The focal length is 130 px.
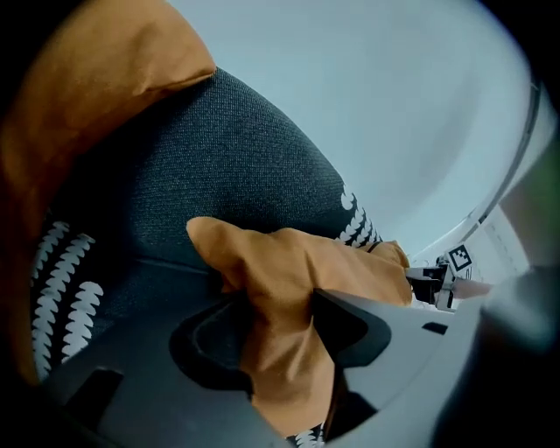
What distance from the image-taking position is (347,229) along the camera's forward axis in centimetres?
25.5

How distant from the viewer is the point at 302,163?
15.2 cm

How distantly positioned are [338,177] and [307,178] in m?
0.073

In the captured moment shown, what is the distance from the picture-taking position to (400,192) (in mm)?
323

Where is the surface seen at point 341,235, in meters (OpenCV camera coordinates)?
(0.128, 0.020, 0.257)

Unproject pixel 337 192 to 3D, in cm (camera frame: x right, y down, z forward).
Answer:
(9.4, -5.5, 20.0)

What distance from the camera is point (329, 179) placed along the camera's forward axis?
0.185 meters

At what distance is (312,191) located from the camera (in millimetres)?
171

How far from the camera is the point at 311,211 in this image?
180 millimetres

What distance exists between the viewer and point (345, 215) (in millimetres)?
228

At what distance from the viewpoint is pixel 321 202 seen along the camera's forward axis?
0.608 ft

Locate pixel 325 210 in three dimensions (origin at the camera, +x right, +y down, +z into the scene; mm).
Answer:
(71, -24, 195)

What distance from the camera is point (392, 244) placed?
29.3 cm
